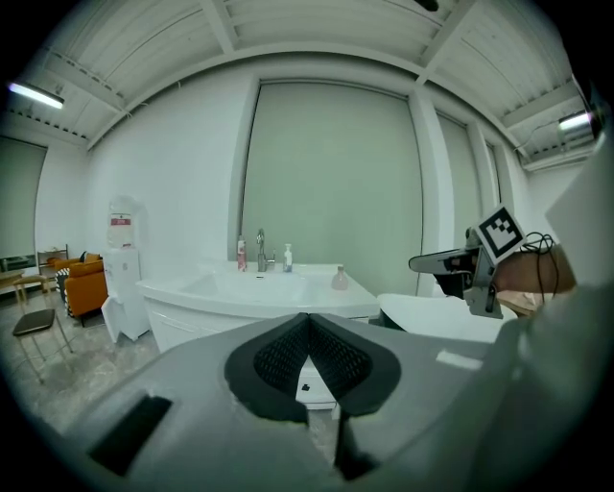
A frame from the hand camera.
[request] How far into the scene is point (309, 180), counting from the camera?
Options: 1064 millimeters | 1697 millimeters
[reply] 1064 millimeters
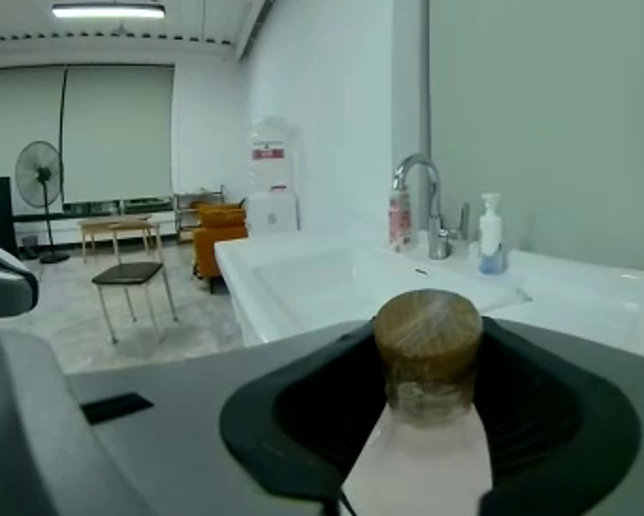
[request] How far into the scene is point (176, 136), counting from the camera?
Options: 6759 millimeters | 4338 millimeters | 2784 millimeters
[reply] 4338 millimeters
